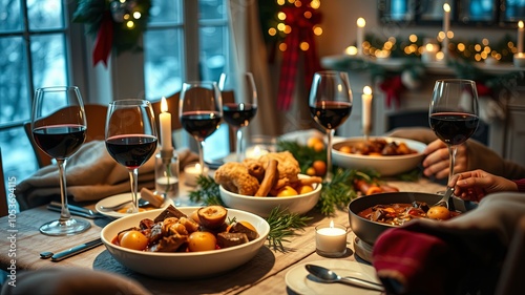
<question>Out of the folded cloth located at x=87, y=176 and the red ribbon bow located at x=294, y=51, which has the greater longest dimension?</question>
<answer>The red ribbon bow</answer>
<question>How long is it, the wine glass located at x=60, y=143?</question>
<answer>0.8 feet</answer>
<question>What distance is there between the wine glass located at x=60, y=143 and the red ribbon bow located at x=294, y=51?</question>
<answer>7.4 feet</answer>
<question>Give the depth of the folded cloth located at x=87, y=176 relative to the camera.</question>
<answer>6.1 feet</answer>
<question>How long is the white ceramic bowl located at x=185, y=259, as best you can tell?</question>
<answer>0.7 feet</answer>
